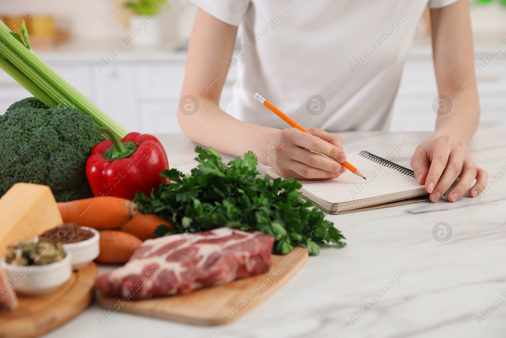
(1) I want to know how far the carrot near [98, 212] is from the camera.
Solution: About 70.1 cm.
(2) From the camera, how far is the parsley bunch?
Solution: Its depth is about 70.2 cm.
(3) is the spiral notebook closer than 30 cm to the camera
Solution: No.
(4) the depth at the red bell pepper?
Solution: I'd estimate 76.4 cm.
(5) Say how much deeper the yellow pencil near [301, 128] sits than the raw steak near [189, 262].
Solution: About 24.8 cm further away.
